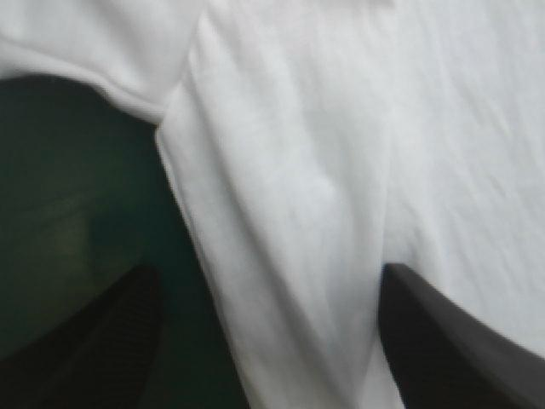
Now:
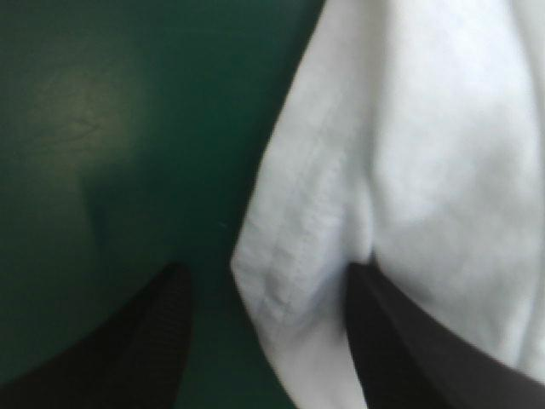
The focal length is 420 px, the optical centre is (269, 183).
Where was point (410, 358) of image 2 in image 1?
on the gripper
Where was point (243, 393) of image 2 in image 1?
out of view
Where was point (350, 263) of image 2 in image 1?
on the gripper
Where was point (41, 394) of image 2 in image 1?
on the gripper
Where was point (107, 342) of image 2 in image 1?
on the gripper
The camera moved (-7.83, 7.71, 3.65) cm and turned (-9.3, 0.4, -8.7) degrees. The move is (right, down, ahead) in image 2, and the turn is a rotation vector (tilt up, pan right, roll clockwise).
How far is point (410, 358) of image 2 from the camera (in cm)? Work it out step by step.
Same point in image 1: it moves with the camera, so can't triangulate
Depth ≈ 7.5 cm
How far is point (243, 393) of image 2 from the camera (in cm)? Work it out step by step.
Same point in image 1: out of view, so can't triangulate
Depth ≈ 14.0 cm
